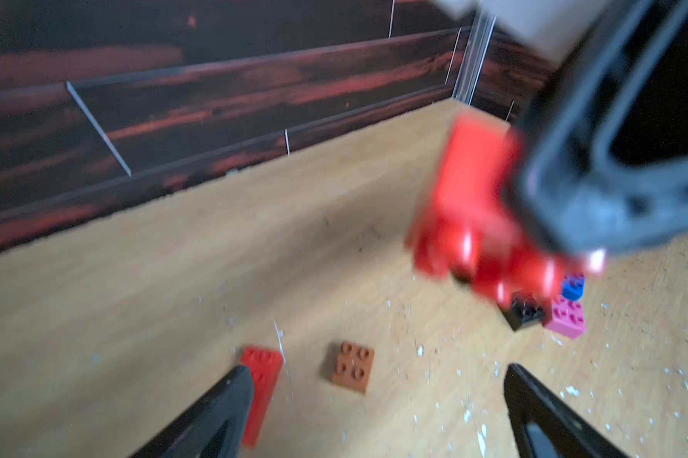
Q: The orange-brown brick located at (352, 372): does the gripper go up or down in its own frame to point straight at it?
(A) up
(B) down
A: B
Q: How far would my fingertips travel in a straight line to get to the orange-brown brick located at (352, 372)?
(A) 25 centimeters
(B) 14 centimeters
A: B
